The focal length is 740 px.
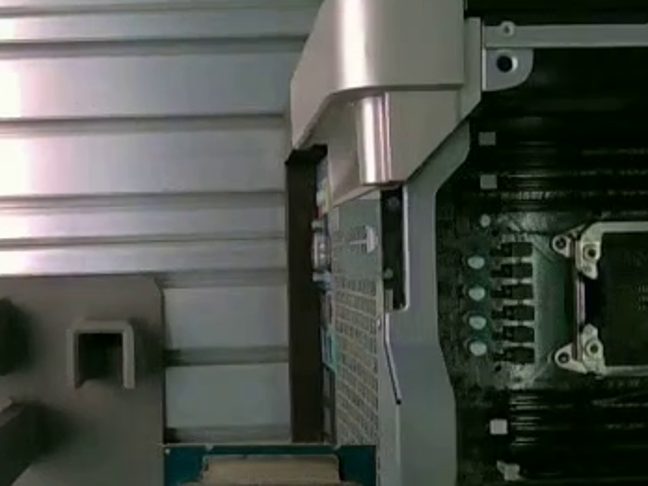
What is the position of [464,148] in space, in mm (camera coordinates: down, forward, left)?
(-29, 232, -42)

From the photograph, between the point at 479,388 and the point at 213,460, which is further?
the point at 479,388

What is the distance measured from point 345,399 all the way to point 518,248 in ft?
0.410

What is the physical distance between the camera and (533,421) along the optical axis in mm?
371

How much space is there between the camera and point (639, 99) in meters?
0.349

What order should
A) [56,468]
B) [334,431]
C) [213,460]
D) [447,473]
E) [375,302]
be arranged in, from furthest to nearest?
[56,468] > [334,431] > [375,302] > [447,473] > [213,460]

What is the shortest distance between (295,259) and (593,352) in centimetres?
15.1

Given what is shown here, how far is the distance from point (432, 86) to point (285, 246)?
0.177 meters

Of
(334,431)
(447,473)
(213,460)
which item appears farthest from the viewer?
(334,431)

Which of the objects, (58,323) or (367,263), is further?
(58,323)

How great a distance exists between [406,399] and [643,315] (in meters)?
0.214

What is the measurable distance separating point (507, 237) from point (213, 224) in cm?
14.5

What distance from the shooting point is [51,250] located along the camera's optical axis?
1.185ft

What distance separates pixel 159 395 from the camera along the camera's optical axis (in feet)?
1.188

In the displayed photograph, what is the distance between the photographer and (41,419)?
35.2cm

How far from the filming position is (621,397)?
14.90 inches

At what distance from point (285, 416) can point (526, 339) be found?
123 millimetres

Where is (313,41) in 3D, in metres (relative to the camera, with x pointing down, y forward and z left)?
(-0.067, 0.248, 0.004)

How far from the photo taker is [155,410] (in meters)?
0.362

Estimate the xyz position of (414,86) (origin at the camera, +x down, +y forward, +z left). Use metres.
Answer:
(-0.044, 0.215, -0.025)

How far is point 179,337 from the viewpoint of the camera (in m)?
0.369

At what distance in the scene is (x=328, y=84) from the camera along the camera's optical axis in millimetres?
225

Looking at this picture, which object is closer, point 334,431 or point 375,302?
point 375,302
